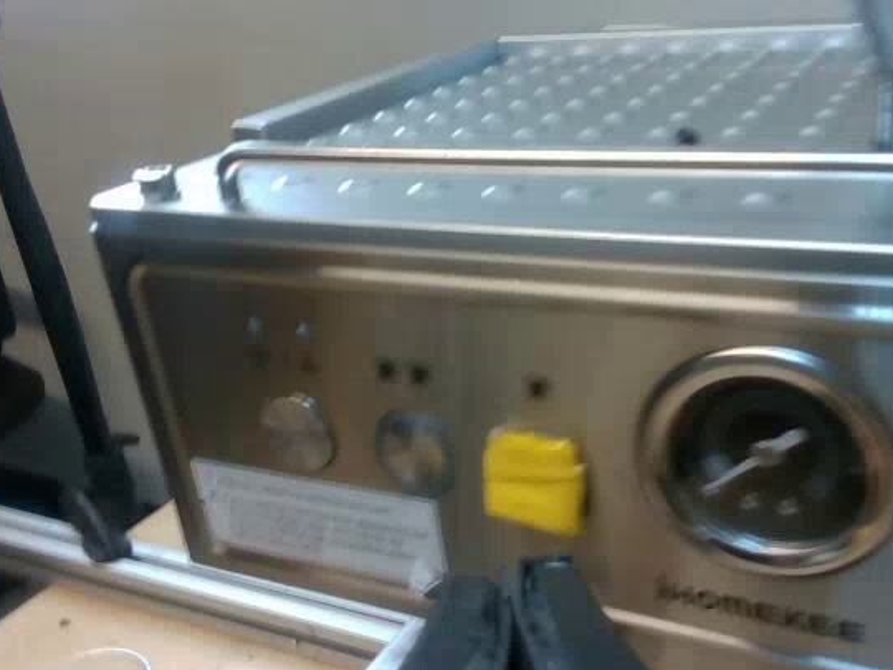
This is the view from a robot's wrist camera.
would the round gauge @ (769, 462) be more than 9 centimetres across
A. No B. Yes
A. No

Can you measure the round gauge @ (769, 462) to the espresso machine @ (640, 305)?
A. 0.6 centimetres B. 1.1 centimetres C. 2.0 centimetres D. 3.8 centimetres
D. 3.8 centimetres

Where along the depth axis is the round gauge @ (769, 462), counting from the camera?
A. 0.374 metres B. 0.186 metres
B. 0.186 metres

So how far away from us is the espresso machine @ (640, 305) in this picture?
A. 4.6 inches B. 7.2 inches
B. 7.2 inches

